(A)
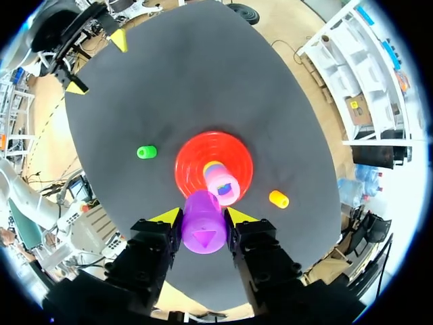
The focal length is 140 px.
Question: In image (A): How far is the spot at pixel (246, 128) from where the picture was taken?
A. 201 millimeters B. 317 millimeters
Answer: B.

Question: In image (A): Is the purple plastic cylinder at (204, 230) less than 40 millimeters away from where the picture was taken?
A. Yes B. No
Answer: B.

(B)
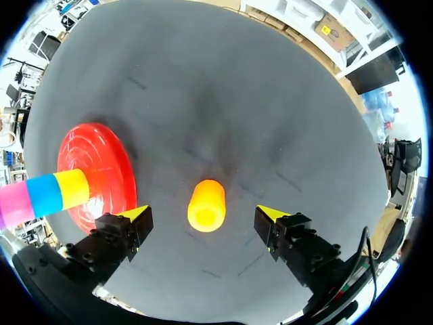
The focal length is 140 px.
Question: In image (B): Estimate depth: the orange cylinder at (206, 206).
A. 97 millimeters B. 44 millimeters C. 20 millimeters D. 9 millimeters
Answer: A.

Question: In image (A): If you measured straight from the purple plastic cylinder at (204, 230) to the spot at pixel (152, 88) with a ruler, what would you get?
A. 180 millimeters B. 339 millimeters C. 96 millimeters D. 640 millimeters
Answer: B.

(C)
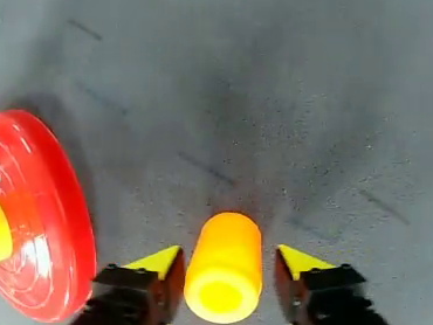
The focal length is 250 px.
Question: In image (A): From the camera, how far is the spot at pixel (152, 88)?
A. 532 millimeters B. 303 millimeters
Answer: B.

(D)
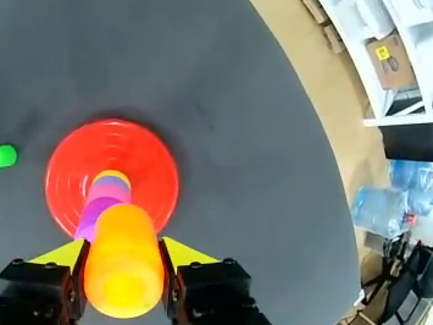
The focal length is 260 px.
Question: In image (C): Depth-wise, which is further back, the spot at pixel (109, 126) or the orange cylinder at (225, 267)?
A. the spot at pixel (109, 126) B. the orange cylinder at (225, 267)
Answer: A.

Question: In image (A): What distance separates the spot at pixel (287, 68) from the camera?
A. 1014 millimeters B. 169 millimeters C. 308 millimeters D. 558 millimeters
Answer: C.

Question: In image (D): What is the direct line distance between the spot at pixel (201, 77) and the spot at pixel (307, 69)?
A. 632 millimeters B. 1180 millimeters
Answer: B.

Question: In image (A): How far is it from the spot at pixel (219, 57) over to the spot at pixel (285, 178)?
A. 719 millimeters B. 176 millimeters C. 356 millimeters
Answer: C.

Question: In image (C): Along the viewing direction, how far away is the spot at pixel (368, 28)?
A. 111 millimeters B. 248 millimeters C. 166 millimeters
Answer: A.

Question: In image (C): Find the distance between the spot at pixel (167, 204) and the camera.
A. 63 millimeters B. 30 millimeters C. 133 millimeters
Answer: C.

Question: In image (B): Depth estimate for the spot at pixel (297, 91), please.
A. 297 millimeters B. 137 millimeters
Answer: B.

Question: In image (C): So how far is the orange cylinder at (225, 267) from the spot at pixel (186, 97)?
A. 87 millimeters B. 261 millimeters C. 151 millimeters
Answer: A.

